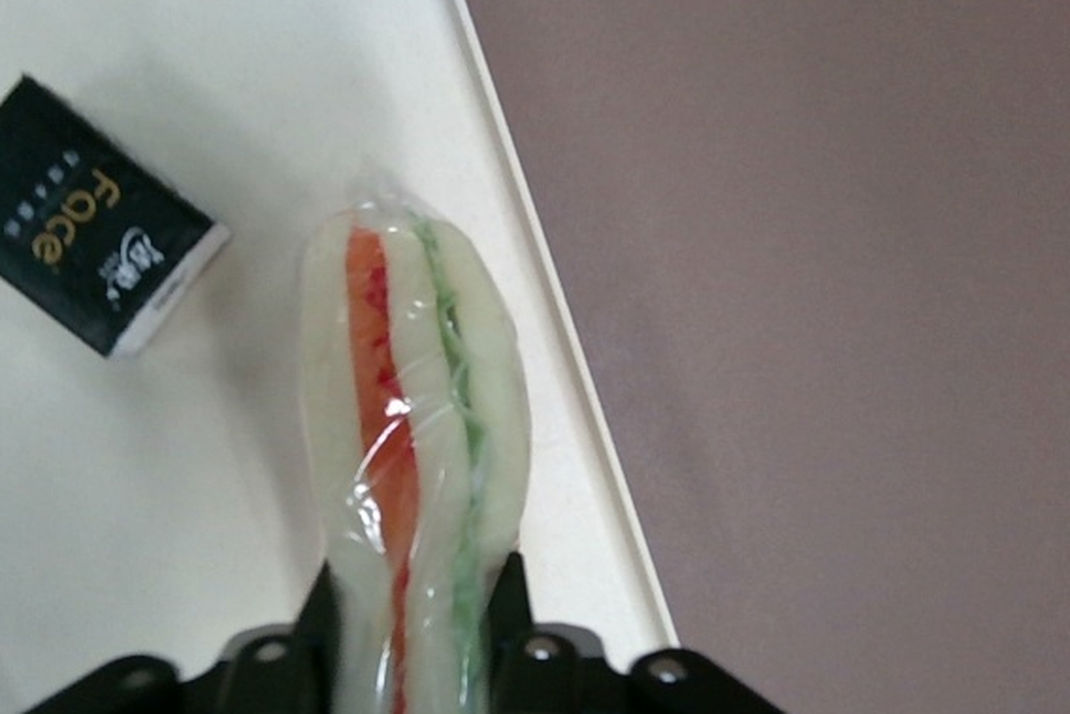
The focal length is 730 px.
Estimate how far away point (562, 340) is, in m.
0.252
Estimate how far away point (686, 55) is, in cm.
25.2
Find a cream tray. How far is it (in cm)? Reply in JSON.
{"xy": [17, 486], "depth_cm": 24.4}
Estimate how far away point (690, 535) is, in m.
0.258
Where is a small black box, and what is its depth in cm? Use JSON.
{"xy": [68, 243], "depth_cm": 21.5}
